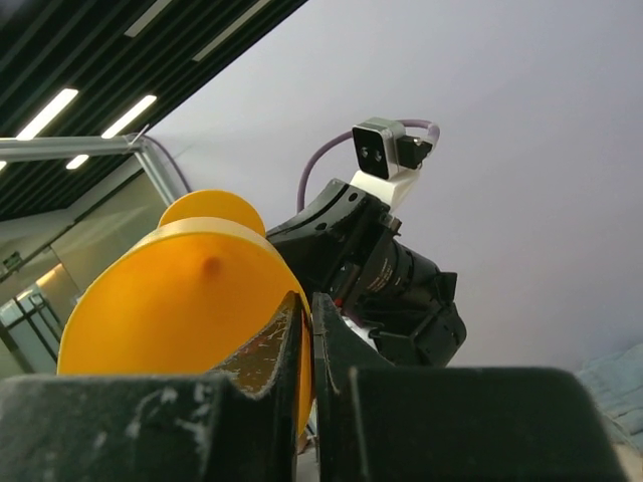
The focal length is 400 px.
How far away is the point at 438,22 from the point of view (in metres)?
0.716

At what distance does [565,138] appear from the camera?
27.78 inches

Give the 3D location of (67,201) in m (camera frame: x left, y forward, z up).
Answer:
(2.836, 4.358, 0.481)

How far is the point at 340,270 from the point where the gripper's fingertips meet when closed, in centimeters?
14.2

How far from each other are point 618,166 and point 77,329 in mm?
846

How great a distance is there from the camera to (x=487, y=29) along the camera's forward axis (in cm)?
69.5

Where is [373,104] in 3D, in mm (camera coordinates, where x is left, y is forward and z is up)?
(-104, 790, 281)

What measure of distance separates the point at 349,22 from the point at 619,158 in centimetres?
55.5

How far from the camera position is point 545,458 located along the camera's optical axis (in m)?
0.030

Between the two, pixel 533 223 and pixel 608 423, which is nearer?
pixel 608 423

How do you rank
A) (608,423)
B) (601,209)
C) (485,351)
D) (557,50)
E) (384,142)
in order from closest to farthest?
(384,142), (608,423), (557,50), (601,209), (485,351)

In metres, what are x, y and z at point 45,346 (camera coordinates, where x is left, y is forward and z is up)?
(3.258, 4.597, -1.213)

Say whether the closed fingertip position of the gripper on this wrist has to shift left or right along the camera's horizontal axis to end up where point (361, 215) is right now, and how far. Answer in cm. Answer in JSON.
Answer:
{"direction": "right", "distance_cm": 3.3}

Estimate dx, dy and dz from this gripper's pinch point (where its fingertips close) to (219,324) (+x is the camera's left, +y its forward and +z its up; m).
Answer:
(0.044, 0.033, -0.017)

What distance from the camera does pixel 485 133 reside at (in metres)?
0.742

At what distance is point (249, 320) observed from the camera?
7.26 inches

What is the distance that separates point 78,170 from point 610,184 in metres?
4.373

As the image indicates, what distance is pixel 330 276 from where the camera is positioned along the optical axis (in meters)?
0.289

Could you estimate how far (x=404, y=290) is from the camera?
1.118ft

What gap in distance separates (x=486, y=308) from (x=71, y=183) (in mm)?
4408

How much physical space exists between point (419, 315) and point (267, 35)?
2.307 ft

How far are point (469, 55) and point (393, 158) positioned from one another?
543 mm

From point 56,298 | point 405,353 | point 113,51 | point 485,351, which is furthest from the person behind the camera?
point 56,298

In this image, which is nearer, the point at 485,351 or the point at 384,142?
the point at 384,142

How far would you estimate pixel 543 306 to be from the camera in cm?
80.0

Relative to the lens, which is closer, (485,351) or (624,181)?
(624,181)

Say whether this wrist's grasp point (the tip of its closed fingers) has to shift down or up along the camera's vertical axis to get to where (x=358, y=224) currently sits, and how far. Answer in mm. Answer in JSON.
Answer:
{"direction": "up", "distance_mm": 35}
